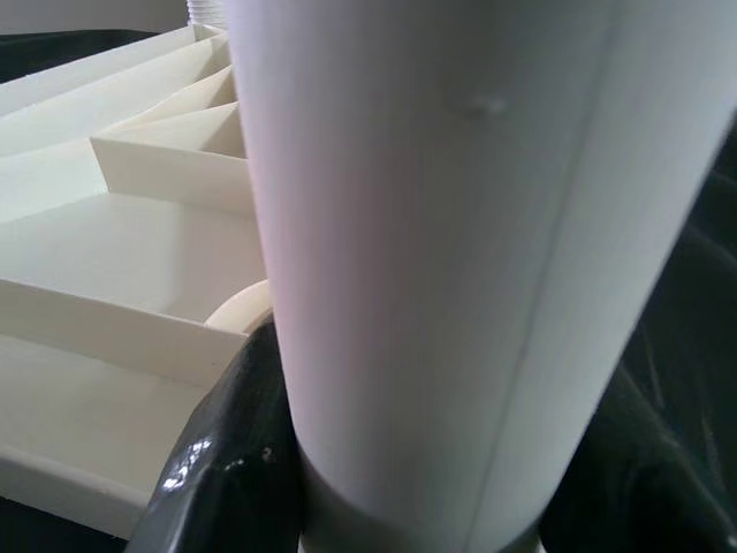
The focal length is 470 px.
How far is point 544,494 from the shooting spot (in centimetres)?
5.9

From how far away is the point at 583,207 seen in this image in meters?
0.047

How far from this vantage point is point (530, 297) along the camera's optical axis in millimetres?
52

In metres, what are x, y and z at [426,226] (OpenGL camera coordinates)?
(0.006, 0.005, -0.048)

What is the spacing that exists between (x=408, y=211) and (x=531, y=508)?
1.63 inches

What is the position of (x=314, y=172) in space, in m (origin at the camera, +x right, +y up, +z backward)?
(-0.006, 0.011, -0.050)

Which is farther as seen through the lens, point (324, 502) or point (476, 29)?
point (324, 502)

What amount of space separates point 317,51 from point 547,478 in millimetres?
55

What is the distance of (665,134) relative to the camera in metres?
0.045

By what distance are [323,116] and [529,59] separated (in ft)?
0.065

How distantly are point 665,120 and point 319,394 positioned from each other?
1.80 inches

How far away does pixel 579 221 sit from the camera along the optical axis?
4.8cm

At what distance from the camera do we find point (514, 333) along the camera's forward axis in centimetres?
5.3

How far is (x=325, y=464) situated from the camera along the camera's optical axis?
0.057 metres

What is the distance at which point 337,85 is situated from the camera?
0.045m

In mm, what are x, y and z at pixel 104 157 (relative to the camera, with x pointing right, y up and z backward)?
(-137, 59, -239)

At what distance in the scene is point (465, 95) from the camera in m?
0.042
